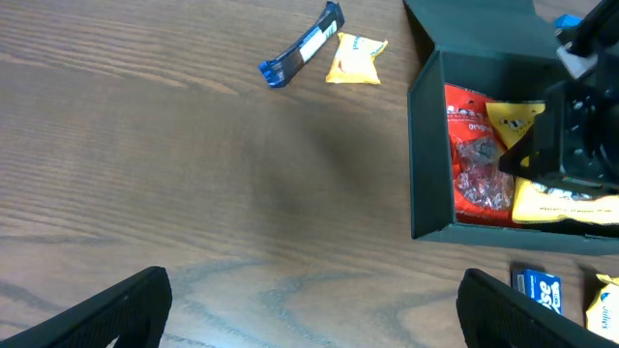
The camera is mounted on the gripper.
Q1. If I want the jaws centered on the dark blue snack packet seen at (278, 69) vertically in the wrist view, how far up or down do I go (cm)? Just the number. Count down as positive.
A1. -2.3

Q2. Does the ray from the fingers go within 3 cm of the yellow bag seen at (353, 71)?
A2. no

Q3. Forward gap along the gripper's axis between gripper tips and the dark blue snack packet seen at (278, 69) (cm)? Just the number.
A3. 29.8

Q4. Are my fingertips within 46 cm of the red bag seen at (482, 184)?
A4. yes

Q5. left shift needed to align gripper with the dark blue snack packet seen at (278, 69)?
A5. yes

Q6. how far do I still have to push forward to be even with the yellow bag seen at (353, 71)
Answer in cm. Just the number.
A6. 30.9

